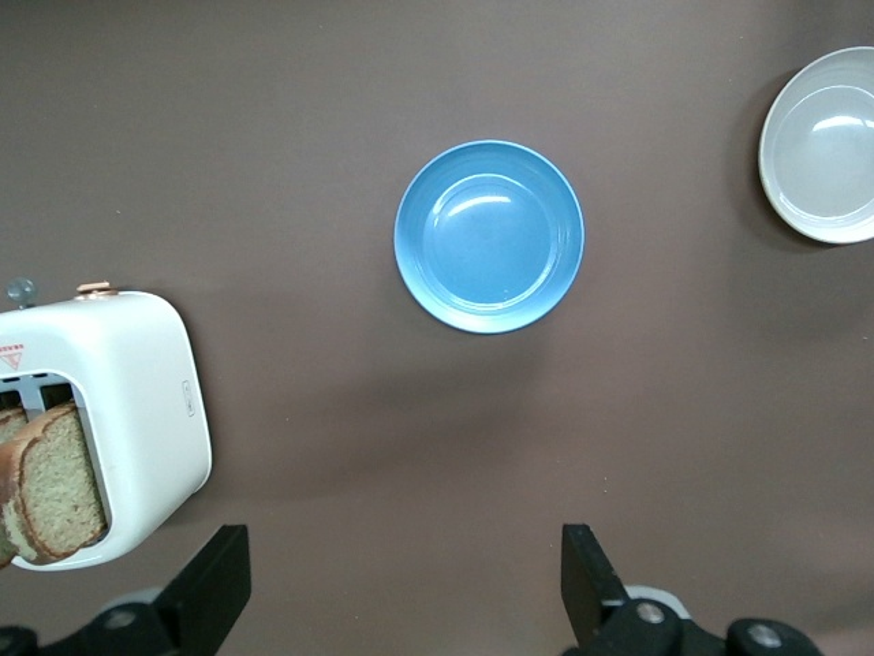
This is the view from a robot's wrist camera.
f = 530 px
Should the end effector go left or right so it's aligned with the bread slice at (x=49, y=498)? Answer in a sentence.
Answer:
In the photo, the bread slice at (x=49, y=498) is found to the left of the gripper.
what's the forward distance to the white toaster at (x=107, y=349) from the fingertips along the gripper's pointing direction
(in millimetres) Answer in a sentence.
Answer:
Along the gripper's pointing direction, the white toaster at (x=107, y=349) lies ahead of the fingertips by 273 mm.
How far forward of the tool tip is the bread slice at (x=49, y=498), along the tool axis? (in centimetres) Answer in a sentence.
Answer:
The remaining forward travel before the fingers are even with the bread slice at (x=49, y=498) is 22.0 cm.
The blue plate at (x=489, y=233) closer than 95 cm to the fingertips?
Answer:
Yes.
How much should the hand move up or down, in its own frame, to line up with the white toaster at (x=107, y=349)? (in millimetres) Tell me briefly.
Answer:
It's 26 mm up.
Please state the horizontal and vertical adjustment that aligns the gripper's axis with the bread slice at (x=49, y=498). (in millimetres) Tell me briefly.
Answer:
Go 282 mm left and 80 mm down.
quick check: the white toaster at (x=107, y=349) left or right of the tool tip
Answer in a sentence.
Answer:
From the hand's current position, the white toaster at (x=107, y=349) is to the left.
